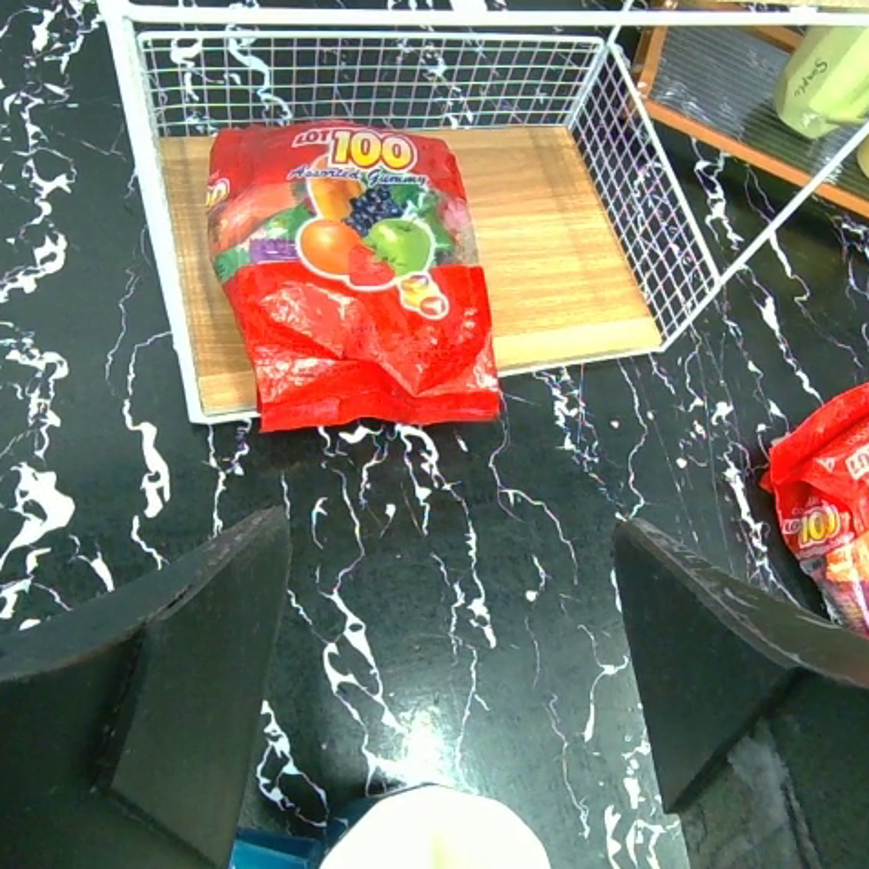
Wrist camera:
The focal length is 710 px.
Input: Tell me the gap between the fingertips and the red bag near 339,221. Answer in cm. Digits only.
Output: 27
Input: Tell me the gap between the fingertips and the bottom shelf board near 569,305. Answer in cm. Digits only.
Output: 34
